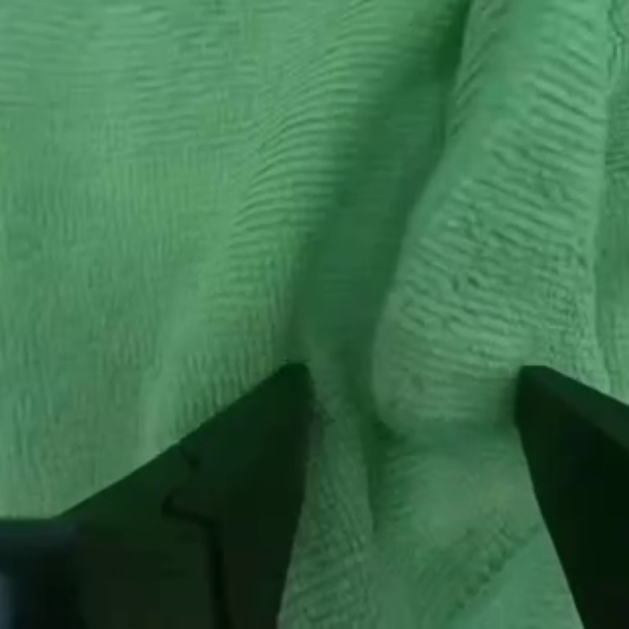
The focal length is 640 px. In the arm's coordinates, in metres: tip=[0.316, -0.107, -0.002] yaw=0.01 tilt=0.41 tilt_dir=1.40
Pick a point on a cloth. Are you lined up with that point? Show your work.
Cloth: at (435, 364)
Where the gripper would land: (416, 388)
Gap right in the image ≈ 0.001 m
Gap up in the image ≈ 0.005 m
Image right, in the arm's axes = (cos(yaw), sin(yaw)) = (cos(0.01), sin(0.01)) = (1.000, 0.010)
Image up, in the arm's axes = (-sin(yaw), cos(yaw)) = (-0.010, 1.000)
Move = gap right × image right + gap up × image up = 0.001 × (1.000, 0.010) + 0.005 × (-0.010, 1.000) = (0.001, 0.005) m
New position = tip + move = (0.316, -0.107) + (0.001, 0.005) = (0.317, -0.102) m
Length of the move = √(0.001² + 0.005²) = 0.005 m
Lined up (within 0.02 m)? 0.005 < 0.02, so yes
